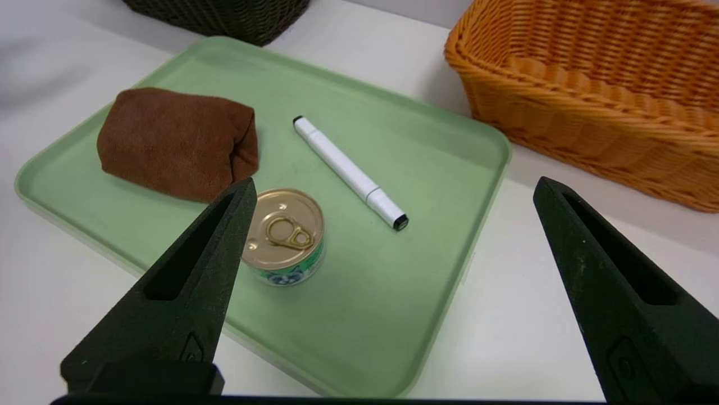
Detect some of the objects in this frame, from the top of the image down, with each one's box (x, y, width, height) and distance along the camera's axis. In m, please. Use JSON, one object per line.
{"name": "orange wicker basket", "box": [445, 0, 274, 212], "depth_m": 0.375}
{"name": "green tray", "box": [16, 37, 495, 360], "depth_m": 0.253}
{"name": "brown rolled towel", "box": [97, 88, 161, 114], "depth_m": 0.279}
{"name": "white marker pen", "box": [293, 116, 115, 115], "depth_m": 0.300}
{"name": "tin can", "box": [242, 189, 83, 97], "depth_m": 0.249}

